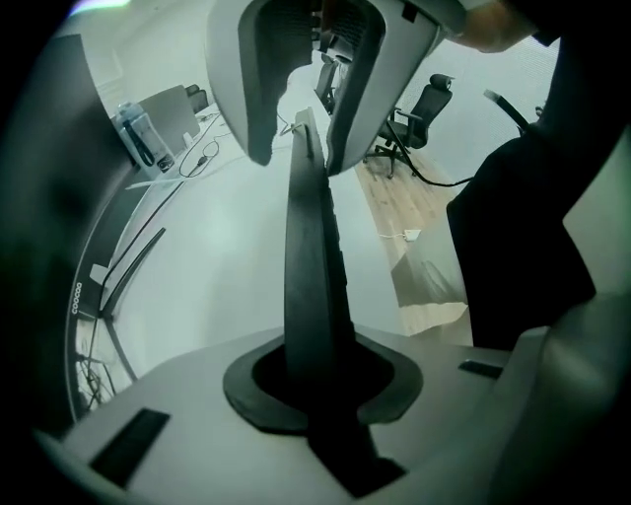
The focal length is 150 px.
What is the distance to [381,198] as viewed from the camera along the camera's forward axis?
1.419m

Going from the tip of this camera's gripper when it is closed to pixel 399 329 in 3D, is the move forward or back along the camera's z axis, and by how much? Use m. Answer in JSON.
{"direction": "forward", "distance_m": 0.039}

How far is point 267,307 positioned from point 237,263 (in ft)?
0.250

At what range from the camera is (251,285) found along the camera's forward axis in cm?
17.8

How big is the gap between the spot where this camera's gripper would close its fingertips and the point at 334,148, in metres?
0.111

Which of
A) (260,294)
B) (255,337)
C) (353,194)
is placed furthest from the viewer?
(353,194)

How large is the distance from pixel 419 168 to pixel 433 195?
58.4 centimetres

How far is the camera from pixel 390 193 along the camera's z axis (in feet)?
4.771

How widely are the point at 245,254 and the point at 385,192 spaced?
1.639m

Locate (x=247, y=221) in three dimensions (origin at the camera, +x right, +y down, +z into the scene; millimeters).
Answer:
(-111, -48, 226)

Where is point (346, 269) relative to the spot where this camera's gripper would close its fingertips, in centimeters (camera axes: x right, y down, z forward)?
(3.0, -2.9, 7.6)

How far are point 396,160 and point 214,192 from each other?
7.707ft

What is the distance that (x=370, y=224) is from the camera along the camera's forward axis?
8.63 inches

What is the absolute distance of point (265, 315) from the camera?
16.2 cm

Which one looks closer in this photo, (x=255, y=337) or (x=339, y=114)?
(x=339, y=114)

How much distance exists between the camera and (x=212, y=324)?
0.154 m

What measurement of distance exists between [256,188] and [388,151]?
2015mm

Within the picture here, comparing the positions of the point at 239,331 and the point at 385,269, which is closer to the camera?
the point at 239,331

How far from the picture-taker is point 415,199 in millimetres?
1430

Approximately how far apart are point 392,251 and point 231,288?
1228 mm

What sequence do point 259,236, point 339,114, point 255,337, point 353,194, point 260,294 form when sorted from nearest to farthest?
point 339,114 < point 255,337 < point 260,294 < point 259,236 < point 353,194

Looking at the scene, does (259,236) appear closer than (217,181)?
Yes

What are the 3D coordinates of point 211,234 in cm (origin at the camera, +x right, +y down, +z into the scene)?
(-17.4, -2.7, 21.5)

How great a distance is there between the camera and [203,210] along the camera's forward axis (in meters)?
0.242

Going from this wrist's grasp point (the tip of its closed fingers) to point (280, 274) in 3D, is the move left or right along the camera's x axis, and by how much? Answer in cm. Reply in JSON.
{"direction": "left", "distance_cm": 5.4}

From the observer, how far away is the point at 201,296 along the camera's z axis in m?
0.169

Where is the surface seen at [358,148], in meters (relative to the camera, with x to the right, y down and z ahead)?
(0.018, -0.045, 0.057)
